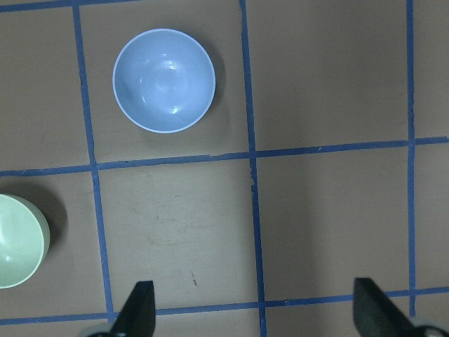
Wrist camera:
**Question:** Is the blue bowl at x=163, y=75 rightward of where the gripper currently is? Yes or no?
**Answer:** No.

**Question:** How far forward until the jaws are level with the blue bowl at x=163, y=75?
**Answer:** ~12.9 in.

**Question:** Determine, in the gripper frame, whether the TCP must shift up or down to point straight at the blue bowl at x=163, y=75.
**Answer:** Up.

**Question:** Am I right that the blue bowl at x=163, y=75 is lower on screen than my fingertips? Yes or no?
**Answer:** No.

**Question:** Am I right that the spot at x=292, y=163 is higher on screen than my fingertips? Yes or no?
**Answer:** Yes.

